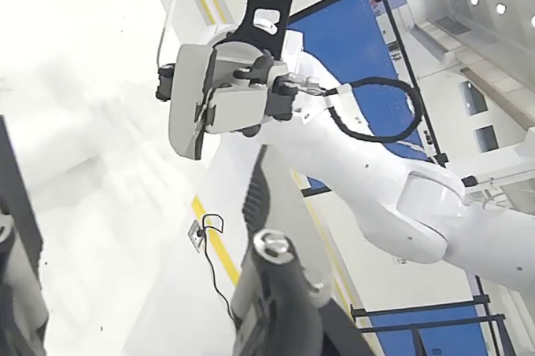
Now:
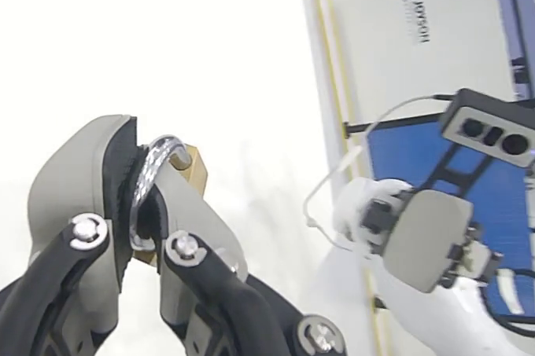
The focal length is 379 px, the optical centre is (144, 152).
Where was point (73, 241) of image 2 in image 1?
moved
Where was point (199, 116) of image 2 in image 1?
[4, 36]
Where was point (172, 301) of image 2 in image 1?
moved
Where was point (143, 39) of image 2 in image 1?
out of view
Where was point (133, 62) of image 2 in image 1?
out of view
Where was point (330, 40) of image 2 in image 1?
out of view
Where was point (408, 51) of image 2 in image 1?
out of view
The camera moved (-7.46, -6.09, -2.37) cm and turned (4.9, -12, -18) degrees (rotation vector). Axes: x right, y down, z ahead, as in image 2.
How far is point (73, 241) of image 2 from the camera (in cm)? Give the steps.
In image 1: it moved, so can't triangulate
Depth by eye ~ 8.5 cm
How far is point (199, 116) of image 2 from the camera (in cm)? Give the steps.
In image 1: (4, 36)
Lens distortion: small
Corrected for the turn = (4, 36) rotated by (-4.9, 12, 18) degrees = (124, 51)
Parallax in x = 124 - 199 = -75 px
Pixels from centre = 124 - 144 = -20 px
Depth = (focal length * move right - pixels from centre * move ahead) / parallax = (379 * (-7.46) - (-20) * (-2.37)) / (-75) = (-2827.34 - 47.4) / (-75) = -2874.74 / (-75) = 38.3 cm
